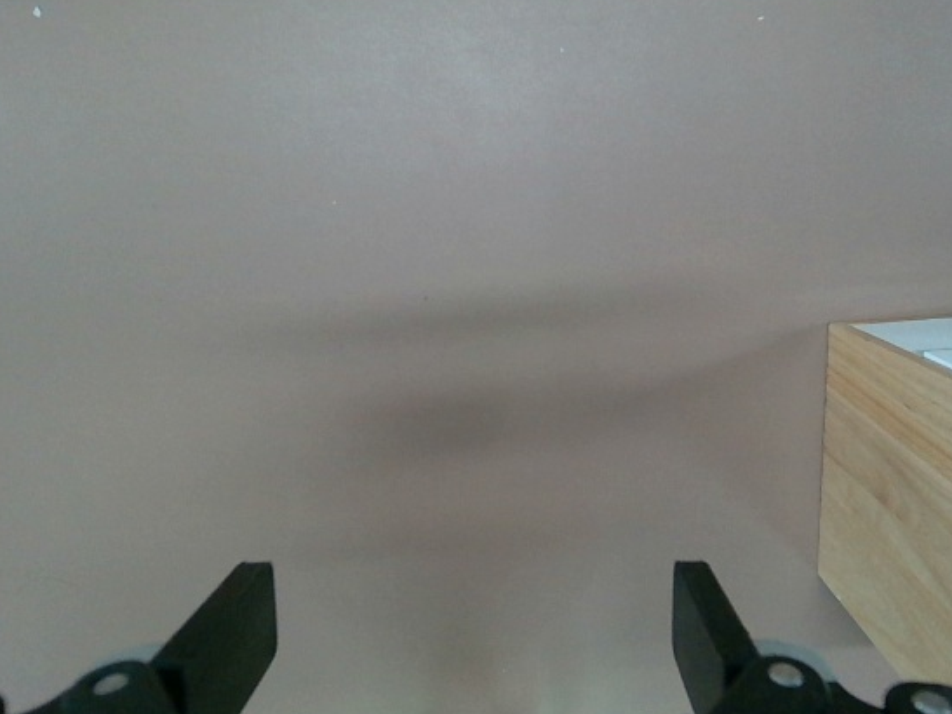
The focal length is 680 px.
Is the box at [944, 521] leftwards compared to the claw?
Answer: No.
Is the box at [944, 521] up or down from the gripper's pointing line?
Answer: down
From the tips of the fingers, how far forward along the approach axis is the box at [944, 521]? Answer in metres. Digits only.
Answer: 0.289
